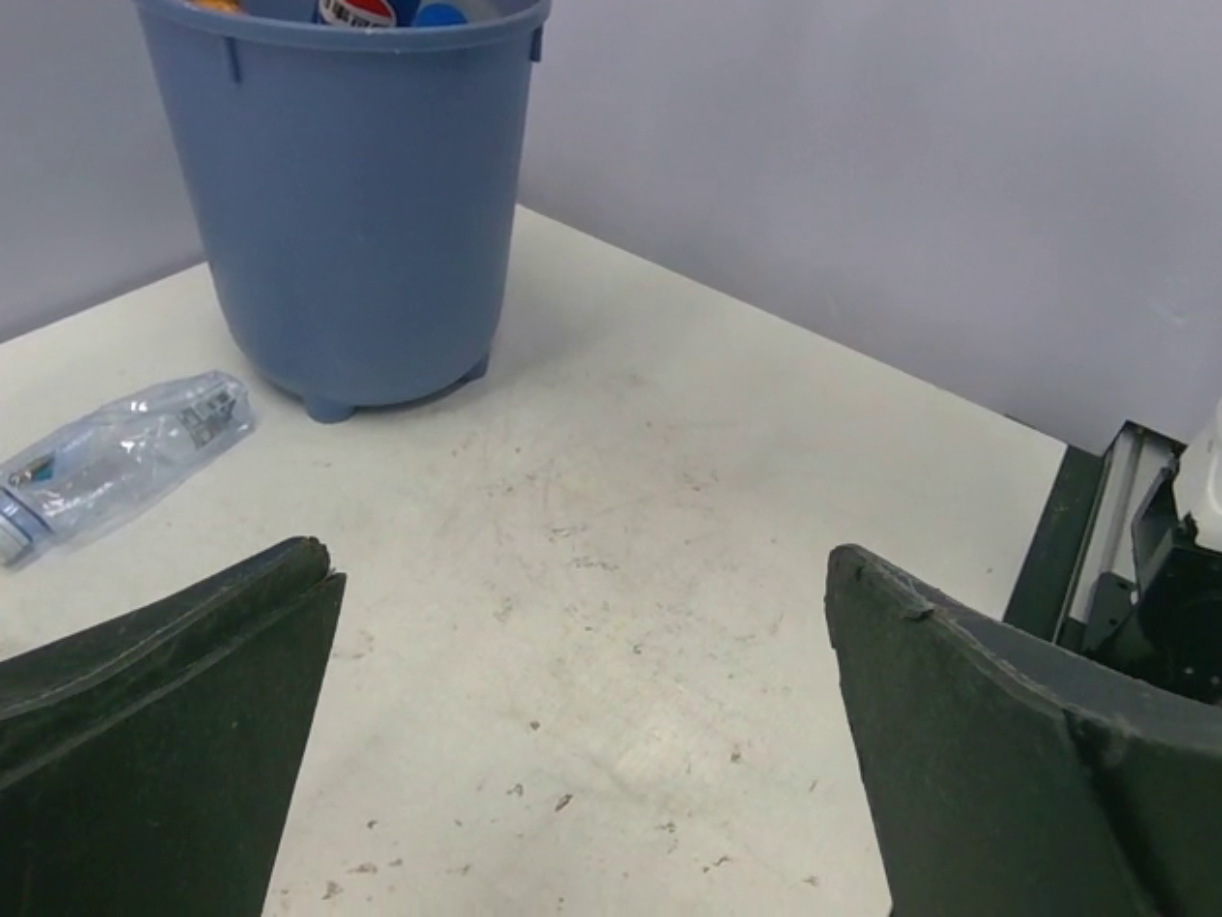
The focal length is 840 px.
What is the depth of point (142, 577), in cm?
48.3
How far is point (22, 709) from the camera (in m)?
0.074
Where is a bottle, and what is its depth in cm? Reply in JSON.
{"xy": [99, 471], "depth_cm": 51.2}
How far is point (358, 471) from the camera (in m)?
0.570
